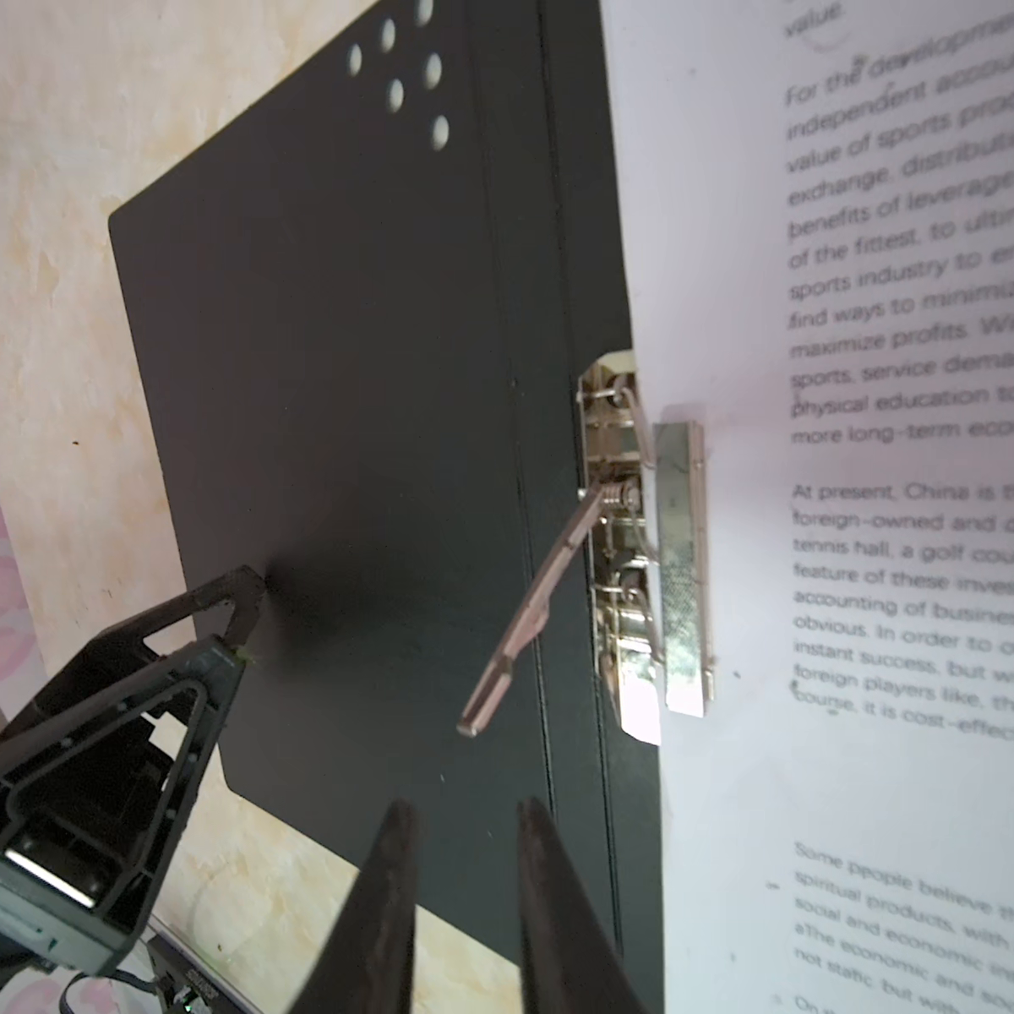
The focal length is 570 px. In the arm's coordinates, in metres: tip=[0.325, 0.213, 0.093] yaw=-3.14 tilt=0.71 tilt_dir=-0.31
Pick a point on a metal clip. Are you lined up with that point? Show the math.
Metal clip: pixel (677, 560)
Going straight down, the gripper lands at: (640, 644)
Error right in the image ≈ 0.007 m
Error up in the image ≈ 0.024 m
Image right, in the arm's axes = (cos(yaw), sin(yaw)) = (cos(-3.14), sin(-3.14)) = (-1.000, -0.002)
Image up, in the arm's axes = (-sin(yaw), cos(yaw)) = (0.002, -1.000)
Move = error right × image right + error up × image up = 0.007 × (-1.000, -0.002) + 0.024 × (0.002, -1.000) = (-0.007, -0.024) m
New position = tip + move = (0.325, 0.213) + (-0.007, -0.024) = (0.318, 0.189) m
Distance to move = √((-0.007)² + (-0.024)²) = 0.025 m
Lined up (within 0.02 m)? 0.025 ≥ 0.02, so no
